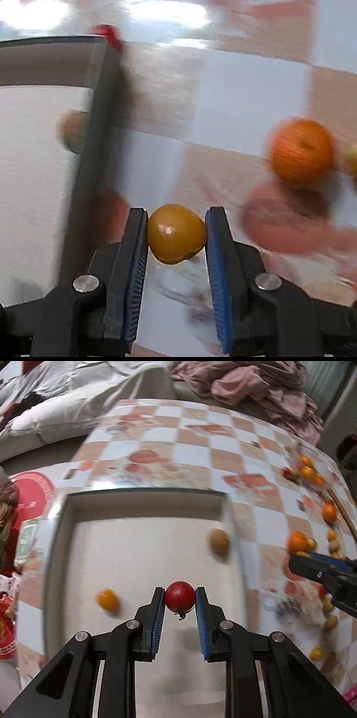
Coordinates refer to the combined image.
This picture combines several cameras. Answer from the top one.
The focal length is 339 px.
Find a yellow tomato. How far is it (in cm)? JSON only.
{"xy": [176, 234], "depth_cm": 11.3}
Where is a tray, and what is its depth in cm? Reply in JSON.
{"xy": [106, 88], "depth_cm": 20.3}
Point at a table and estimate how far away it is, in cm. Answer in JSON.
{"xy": [237, 67], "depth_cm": 20.7}
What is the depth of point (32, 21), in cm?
26.8
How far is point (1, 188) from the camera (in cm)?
22.1
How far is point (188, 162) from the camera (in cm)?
19.7
